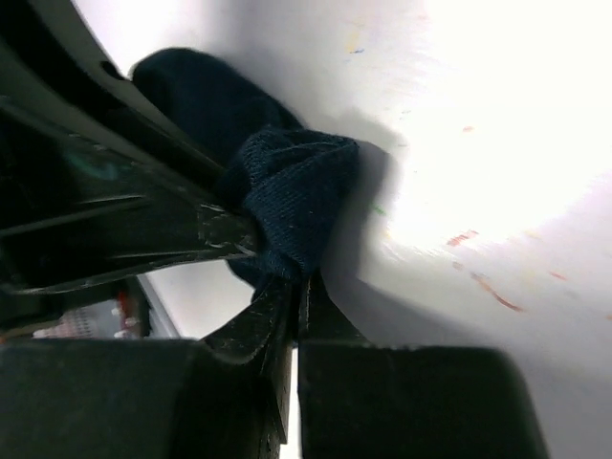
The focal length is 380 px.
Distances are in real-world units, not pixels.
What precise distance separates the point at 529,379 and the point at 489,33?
8.1cm

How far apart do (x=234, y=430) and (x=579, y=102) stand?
0.08 metres

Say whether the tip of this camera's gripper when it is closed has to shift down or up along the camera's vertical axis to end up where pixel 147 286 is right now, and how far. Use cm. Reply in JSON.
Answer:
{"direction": "down", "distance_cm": 4.1}

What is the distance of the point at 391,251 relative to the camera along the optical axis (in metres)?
0.12

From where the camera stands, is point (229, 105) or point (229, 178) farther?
point (229, 105)

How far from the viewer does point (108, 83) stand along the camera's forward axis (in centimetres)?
12.9

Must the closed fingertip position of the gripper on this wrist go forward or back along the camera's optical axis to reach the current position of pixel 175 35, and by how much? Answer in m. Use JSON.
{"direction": "forward", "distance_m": 0.066}

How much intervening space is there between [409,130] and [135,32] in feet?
0.83

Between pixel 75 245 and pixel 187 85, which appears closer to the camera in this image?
pixel 75 245

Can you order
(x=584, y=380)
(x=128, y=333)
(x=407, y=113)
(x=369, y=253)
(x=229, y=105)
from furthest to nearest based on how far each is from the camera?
(x=128, y=333)
(x=229, y=105)
(x=369, y=253)
(x=407, y=113)
(x=584, y=380)

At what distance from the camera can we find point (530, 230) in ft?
0.28

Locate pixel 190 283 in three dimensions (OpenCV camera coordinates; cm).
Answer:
(-9.1, 4.2, 27.9)

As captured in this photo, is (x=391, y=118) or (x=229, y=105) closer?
(x=391, y=118)

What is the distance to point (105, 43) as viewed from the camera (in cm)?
33.9

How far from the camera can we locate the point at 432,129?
0.322 ft

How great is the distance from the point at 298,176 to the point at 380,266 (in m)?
0.04

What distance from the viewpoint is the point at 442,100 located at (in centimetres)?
9.5

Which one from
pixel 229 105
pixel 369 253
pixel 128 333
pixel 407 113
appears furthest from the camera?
pixel 128 333

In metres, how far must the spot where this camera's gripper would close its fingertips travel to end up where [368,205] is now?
0.04

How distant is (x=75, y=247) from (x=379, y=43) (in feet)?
0.40

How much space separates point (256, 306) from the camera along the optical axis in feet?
0.33

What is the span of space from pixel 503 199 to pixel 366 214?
0.147 feet

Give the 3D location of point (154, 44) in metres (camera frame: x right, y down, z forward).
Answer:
(-0.104, -0.119, 0.242)

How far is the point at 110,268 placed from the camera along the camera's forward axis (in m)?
0.13

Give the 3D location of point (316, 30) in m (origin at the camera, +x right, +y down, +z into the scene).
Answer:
(0.001, -0.066, 0.125)

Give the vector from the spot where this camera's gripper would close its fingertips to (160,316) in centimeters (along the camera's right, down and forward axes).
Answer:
(-14.2, 6.8, 21.1)

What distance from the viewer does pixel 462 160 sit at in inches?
3.68
